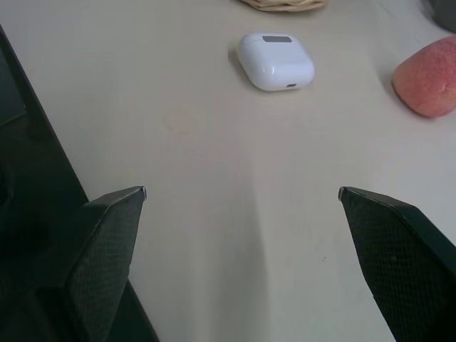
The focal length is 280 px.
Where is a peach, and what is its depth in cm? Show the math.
Position in the image: (427, 79)
Edge pixels: (423, 48), (423, 115)
Span in the image = 115 - 48 = 67 px
True span ≈ 5.8 cm
Distance = focal length · true span / span in the image = 280 · 5.8 / 67 = 24.2 cm
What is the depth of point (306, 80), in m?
0.213
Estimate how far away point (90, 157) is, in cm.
14.5
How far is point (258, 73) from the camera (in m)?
0.202
